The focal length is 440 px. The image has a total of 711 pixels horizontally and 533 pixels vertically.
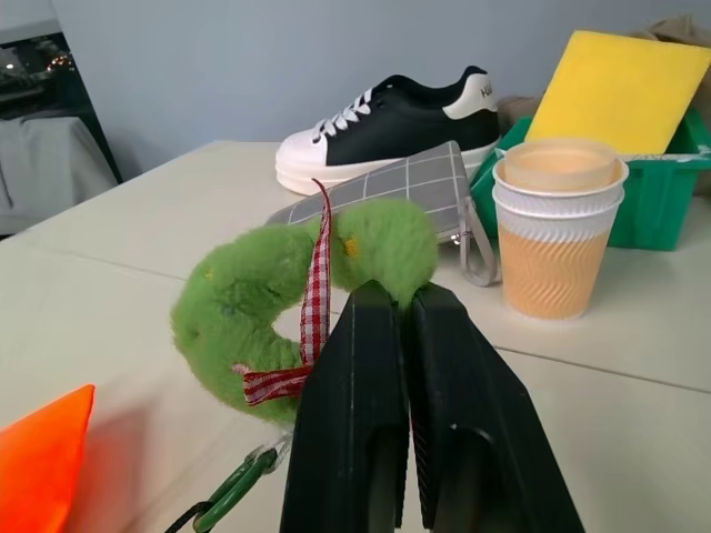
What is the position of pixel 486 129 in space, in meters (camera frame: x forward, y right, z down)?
(0.459, 0.139, -0.142)

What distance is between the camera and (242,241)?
0.11 m

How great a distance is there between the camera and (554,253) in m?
0.26

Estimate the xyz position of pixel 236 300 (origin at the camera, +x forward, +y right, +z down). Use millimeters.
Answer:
(103, -27, 8)

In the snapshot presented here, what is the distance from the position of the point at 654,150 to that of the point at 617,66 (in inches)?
2.96

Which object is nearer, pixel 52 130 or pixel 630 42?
pixel 630 42

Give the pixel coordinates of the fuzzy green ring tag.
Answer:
(282,292)

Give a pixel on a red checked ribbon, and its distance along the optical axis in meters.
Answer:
(318,299), 0.098 meters

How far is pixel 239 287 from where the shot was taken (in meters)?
0.10

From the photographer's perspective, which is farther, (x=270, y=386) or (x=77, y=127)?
(x=77, y=127)

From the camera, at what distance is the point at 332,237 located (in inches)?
4.20

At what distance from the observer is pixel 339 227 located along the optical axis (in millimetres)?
106

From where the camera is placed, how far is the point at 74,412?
0.766 feet

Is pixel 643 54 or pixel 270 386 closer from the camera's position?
pixel 270 386

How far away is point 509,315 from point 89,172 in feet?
3.48

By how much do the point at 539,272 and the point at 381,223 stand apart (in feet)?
0.67

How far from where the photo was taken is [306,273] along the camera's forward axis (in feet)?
0.36

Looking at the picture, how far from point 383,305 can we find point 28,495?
0.21 metres

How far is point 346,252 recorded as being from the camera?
103 mm
